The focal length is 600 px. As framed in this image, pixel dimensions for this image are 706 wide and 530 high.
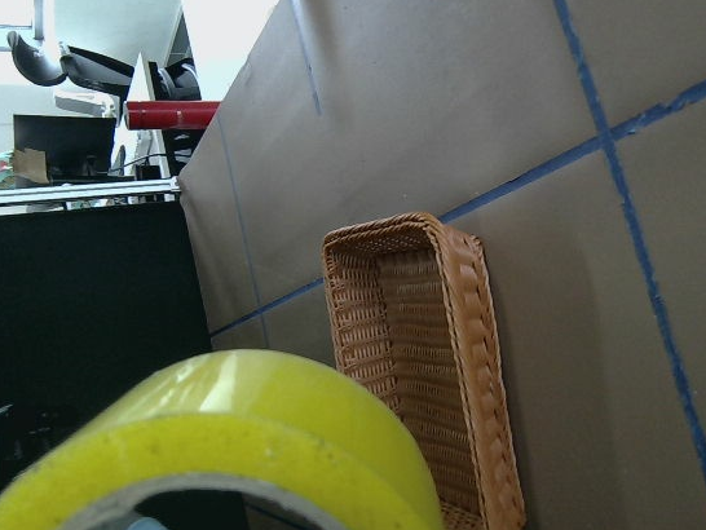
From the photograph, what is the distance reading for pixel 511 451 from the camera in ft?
1.791

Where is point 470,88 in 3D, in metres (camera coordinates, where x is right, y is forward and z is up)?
(0.106, 0.535, 0.160)

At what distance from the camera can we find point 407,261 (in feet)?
2.126

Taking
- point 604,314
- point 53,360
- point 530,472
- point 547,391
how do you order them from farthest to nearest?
point 53,360, point 530,472, point 547,391, point 604,314

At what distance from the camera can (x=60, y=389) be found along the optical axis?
131.8 centimetres

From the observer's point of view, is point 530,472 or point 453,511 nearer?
point 530,472

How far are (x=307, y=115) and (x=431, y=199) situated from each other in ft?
0.985

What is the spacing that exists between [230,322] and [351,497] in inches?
48.29

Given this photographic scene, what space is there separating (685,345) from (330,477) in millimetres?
360

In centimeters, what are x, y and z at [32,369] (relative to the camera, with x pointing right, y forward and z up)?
(-68.6, 130.4, -22.3)

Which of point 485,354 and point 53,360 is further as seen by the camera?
point 53,360

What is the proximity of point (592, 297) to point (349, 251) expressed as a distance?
29.9 cm

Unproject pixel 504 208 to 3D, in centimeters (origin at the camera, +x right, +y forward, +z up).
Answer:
(13.2, 51.7, 4.9)

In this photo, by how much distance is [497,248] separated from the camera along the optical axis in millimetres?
533

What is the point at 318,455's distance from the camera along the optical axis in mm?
106

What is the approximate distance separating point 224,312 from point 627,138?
1060 millimetres

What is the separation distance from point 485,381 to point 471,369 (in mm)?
34

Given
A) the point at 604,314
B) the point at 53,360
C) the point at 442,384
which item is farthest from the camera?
the point at 53,360

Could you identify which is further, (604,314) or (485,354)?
(485,354)

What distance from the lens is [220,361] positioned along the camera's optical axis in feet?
0.437

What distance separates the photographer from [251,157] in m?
1.051

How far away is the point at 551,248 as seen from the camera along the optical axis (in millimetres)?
478

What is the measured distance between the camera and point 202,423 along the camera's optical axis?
0.347 ft
